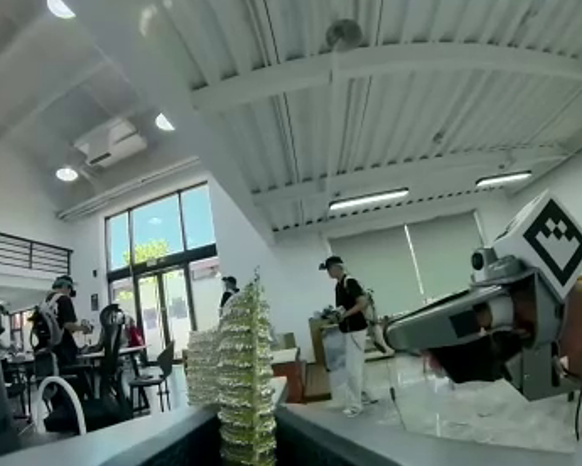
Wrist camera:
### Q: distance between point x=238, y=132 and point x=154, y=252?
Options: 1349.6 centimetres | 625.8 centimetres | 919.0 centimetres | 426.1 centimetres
426.1 centimetres

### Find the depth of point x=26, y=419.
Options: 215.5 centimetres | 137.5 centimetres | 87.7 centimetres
137.5 centimetres

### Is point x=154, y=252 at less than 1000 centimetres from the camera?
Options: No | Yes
Yes

